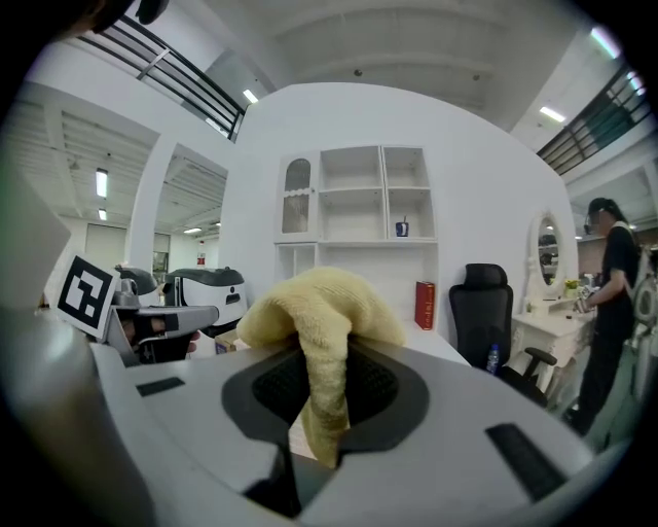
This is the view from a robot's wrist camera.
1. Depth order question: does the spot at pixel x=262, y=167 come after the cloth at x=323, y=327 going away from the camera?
Yes
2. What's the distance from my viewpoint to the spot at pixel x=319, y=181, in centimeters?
92.4 centimeters
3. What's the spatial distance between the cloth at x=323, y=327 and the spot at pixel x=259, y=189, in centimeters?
171.1 centimeters
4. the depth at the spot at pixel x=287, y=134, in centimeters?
132.9 centimeters
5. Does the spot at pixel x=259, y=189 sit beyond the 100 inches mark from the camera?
No
